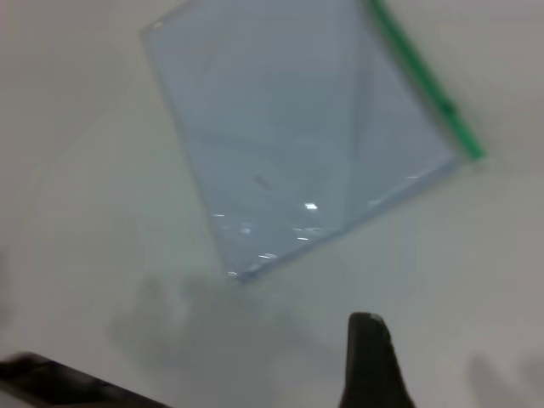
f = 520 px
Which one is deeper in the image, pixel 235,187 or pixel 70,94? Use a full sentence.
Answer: From the camera's viewpoint, the farther of pixel 70,94 and pixel 235,187 is pixel 70,94.
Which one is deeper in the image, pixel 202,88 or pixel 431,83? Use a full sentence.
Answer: From the camera's viewpoint, the farther of pixel 431,83 and pixel 202,88 is pixel 202,88.
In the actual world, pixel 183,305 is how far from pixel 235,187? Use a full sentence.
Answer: Pixel 183,305 and pixel 235,187 are 11.7 cm apart.
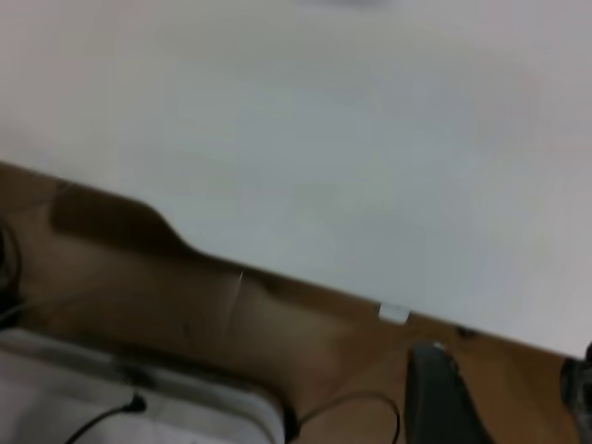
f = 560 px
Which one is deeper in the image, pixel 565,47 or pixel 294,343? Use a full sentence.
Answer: From the camera's viewpoint, the farther of pixel 294,343 and pixel 565,47 is pixel 294,343.
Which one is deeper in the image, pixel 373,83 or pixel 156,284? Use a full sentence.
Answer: From the camera's viewpoint, the farther of pixel 156,284 and pixel 373,83 is pixel 156,284.
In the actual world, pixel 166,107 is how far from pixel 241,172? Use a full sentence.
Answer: Pixel 166,107 and pixel 241,172 are 7.6 cm apart.
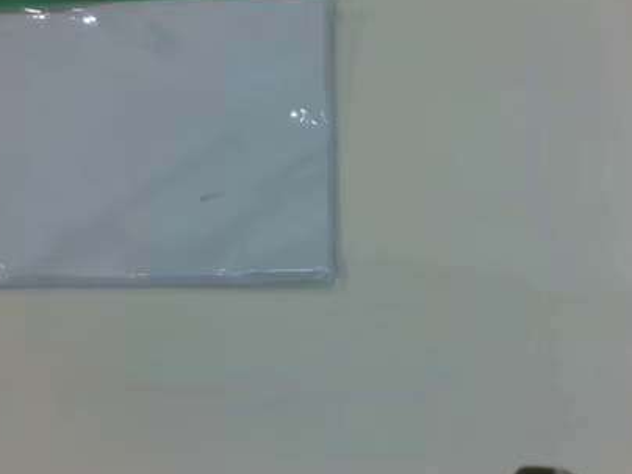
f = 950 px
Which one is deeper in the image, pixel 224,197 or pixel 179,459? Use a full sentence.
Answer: From the camera's viewpoint, the farther of pixel 179,459 and pixel 224,197 is pixel 224,197.
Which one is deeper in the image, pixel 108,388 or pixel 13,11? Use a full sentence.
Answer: From the camera's viewpoint, the farther of pixel 13,11 and pixel 108,388 is pixel 13,11.
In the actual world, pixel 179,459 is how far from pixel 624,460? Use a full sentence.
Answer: Pixel 179,459 and pixel 624,460 are 22.6 cm apart.
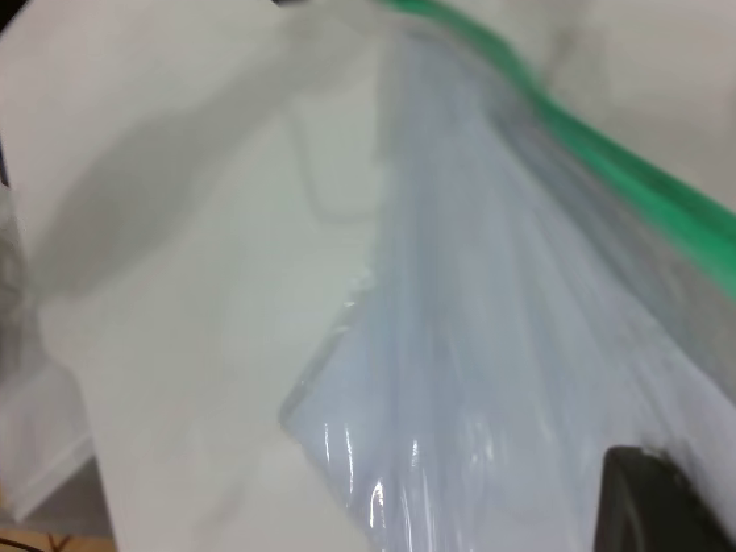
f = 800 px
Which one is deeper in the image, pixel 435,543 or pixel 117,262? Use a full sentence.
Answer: From the camera's viewpoint, the farther of pixel 117,262 and pixel 435,543 is pixel 117,262.
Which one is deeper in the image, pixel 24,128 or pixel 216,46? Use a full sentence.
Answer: From the camera's viewpoint, the farther of pixel 216,46 and pixel 24,128 is pixel 24,128.
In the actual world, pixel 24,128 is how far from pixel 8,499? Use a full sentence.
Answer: Pixel 24,128 and pixel 8,499 are 52.7 cm apart.
